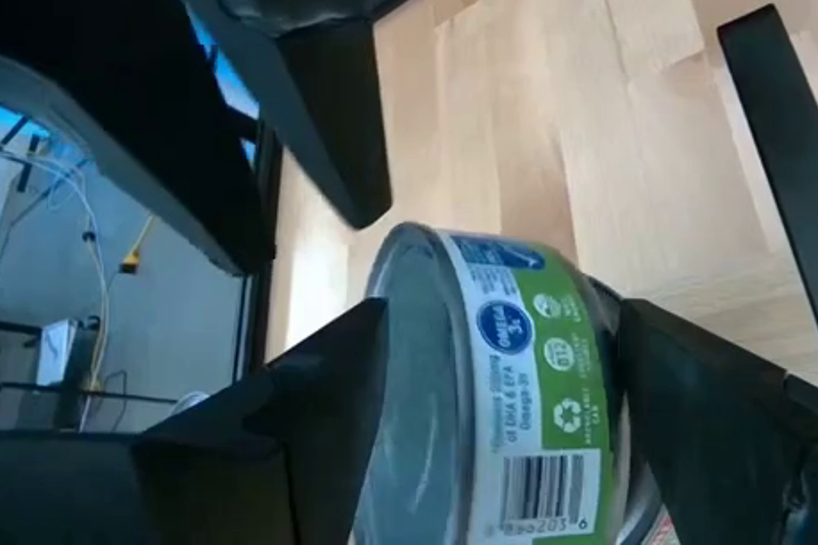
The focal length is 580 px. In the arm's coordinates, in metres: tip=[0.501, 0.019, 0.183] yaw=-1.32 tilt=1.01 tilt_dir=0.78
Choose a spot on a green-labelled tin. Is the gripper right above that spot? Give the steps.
Green-labelled tin: pixel (527, 394)
Where the gripper would land: (505, 329)
Offset right in the picture ≈ 0.008 m
Offset up in the picture ≈ -0.014 m
Picture right, in the arm's axes = (cos(yaw), sin(yaw)) = (cos(-1.32), sin(-1.32)) = (0.248, -0.969)
Picture up, in the arm's axes = (-sin(yaw), cos(yaw)) = (0.969, 0.248)
Move = offset right * picture right + offset up * picture up = 0.008 * (0.248, -0.969) + (-0.014) * (0.969, 0.248) = (-0.012, -0.011) m
New position = tip + move = (0.501, 0.019) + (-0.012, -0.011) = (0.489, 0.008) m
Distance to move = sqrt((-0.012)^2 + (-0.011)^2) = 0.016 m
Lined up (within 0.02 m)? 0.016 < 0.02, so yes
